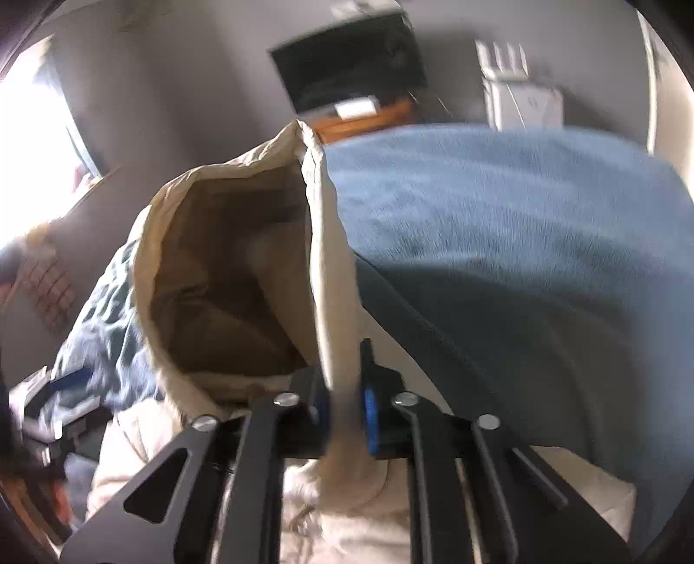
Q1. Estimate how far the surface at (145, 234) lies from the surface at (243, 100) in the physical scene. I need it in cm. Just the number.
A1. 167.0

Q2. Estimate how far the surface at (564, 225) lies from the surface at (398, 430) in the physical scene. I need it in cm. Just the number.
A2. 27.7

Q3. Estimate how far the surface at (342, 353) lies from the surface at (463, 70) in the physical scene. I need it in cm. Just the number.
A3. 147.0

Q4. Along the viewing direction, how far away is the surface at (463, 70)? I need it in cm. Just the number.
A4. 92.0

